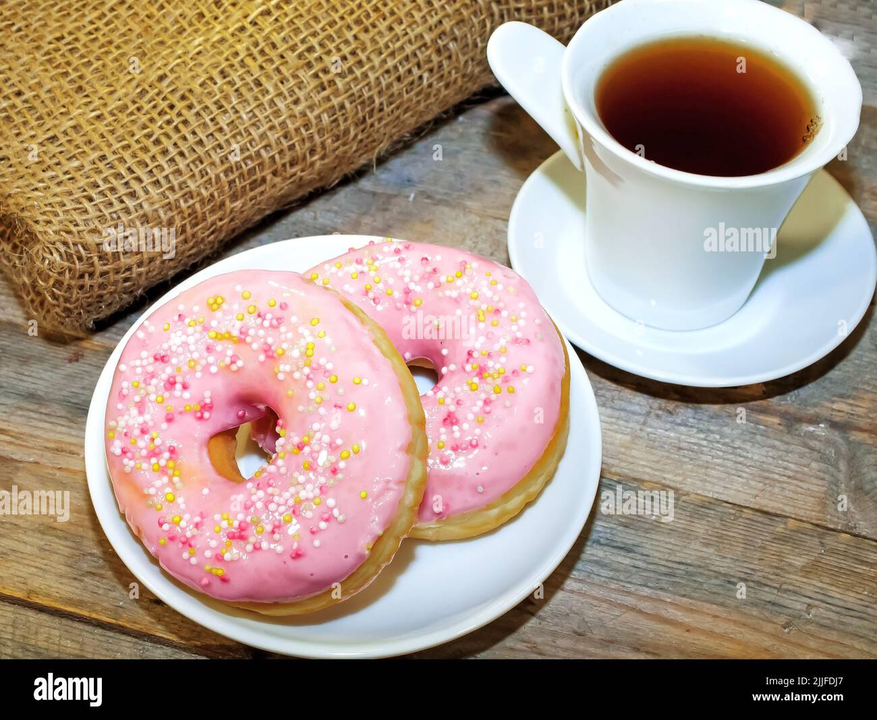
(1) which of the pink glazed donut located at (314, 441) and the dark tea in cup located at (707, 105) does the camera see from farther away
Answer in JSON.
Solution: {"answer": "dark tea in cup"}
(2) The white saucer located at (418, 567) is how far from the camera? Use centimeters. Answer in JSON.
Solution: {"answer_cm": 37.7}
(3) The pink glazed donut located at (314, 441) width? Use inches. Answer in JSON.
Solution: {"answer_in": 3.7}
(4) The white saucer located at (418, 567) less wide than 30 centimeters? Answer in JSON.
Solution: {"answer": true}
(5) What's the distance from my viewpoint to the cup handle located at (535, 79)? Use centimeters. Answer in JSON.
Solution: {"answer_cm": 42.1}
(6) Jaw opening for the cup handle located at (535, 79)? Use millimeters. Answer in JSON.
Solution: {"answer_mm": 19}
